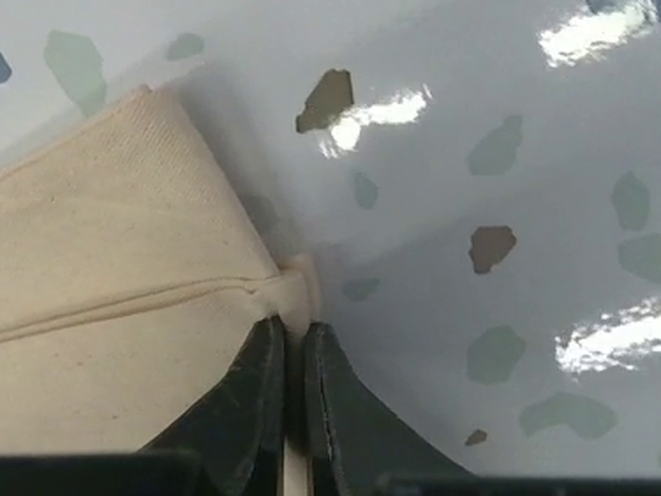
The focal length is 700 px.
Measured from the camera, the spot at pixel (x=71, y=440) is 7 in away.
Measured from the camera, the spot at pixel (x=515, y=352) is 6 in away.
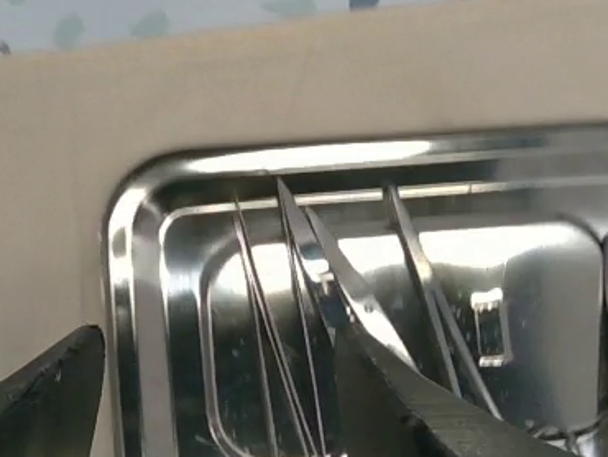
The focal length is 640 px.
Measured from the camera, the spot at pixel (x=456, y=403) is 4 in away.
Measured from the camera, the spot at pixel (x=79, y=22) is 10 in away.
